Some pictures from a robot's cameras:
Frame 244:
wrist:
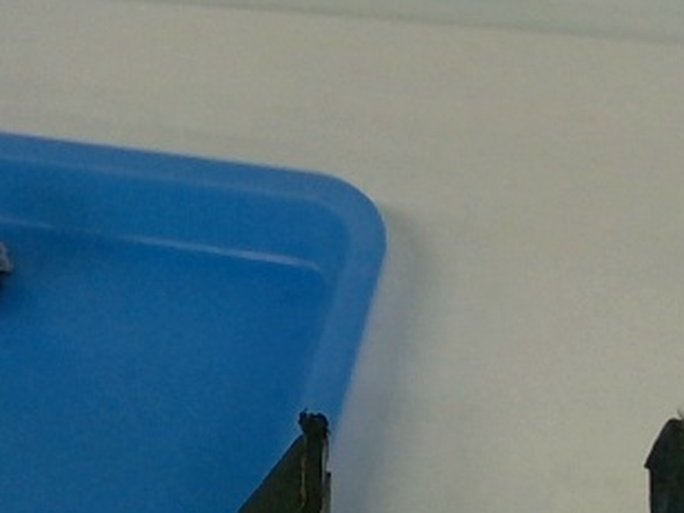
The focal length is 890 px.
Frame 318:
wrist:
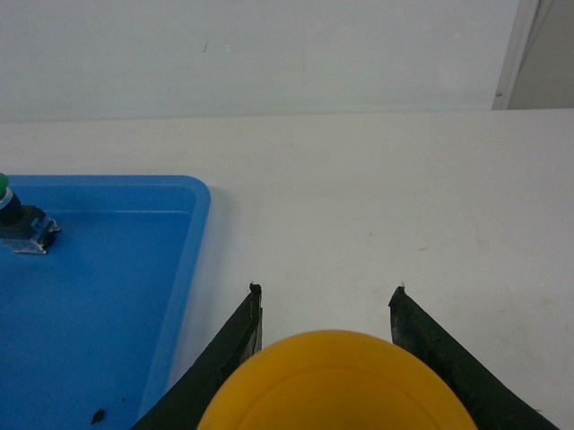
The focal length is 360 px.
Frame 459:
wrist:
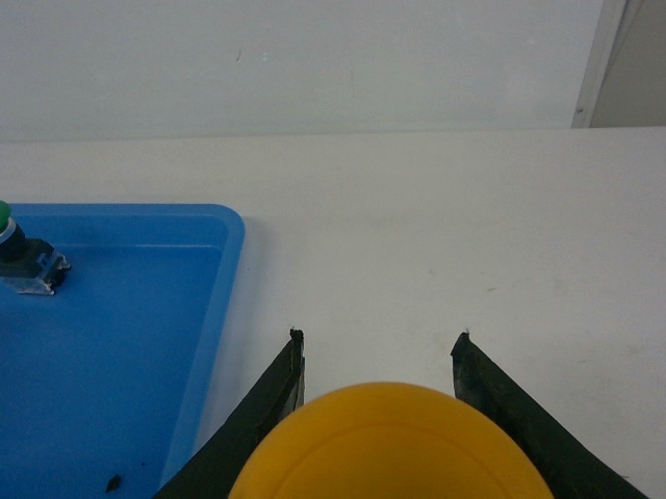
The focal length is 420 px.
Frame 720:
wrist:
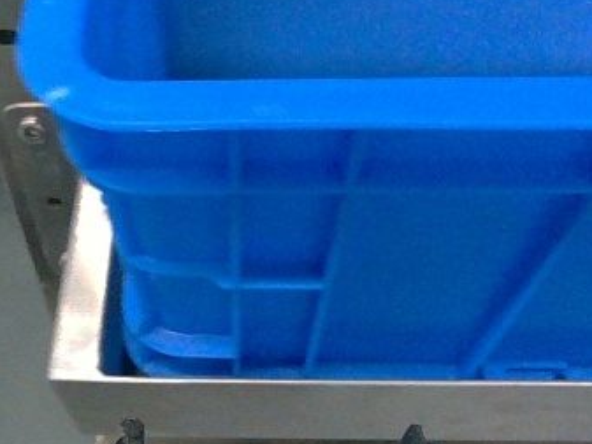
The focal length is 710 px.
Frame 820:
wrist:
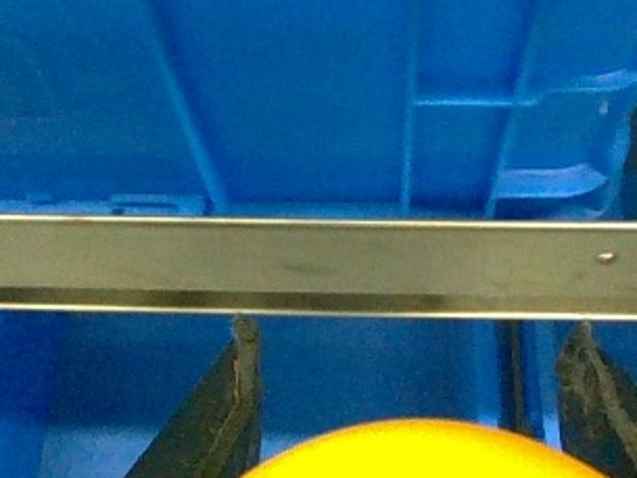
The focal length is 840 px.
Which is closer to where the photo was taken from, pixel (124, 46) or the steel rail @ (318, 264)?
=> pixel (124, 46)
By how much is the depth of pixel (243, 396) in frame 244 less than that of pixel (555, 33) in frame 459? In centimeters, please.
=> 9.2 cm
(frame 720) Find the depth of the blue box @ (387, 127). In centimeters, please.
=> roughly 15.3 cm
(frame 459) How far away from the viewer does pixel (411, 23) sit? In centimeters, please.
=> roughly 40.4 cm
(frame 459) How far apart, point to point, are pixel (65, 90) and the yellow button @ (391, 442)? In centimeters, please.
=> roughly 54.6 cm
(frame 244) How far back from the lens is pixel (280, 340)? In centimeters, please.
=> roughly 33.2 cm
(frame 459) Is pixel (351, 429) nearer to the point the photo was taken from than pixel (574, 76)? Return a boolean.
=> true
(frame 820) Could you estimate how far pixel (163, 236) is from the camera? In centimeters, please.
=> roughly 29.4 cm
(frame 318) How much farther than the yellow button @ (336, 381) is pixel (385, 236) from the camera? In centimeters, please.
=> roughly 26.9 cm
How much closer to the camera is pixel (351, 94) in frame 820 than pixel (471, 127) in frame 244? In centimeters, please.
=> 17.2 cm
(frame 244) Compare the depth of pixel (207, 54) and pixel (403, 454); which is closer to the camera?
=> pixel (403, 454)
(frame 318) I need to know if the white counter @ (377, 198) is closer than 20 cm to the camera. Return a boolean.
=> false
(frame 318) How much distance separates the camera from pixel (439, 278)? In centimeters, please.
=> roughly 30.2 cm
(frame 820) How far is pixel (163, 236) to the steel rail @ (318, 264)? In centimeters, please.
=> roughly 5.6 cm
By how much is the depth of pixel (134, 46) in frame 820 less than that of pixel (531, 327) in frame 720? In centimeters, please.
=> 4.2 cm
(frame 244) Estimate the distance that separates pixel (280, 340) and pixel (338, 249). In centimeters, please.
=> roughly 4.0 cm
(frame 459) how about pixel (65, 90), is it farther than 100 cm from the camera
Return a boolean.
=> false
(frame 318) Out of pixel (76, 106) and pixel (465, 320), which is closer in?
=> pixel (465, 320)
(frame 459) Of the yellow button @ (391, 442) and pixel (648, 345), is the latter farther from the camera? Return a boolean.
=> true
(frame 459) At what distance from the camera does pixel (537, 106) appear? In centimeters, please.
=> roughly 45.5 cm
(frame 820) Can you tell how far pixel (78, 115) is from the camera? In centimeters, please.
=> roughly 24.3 cm
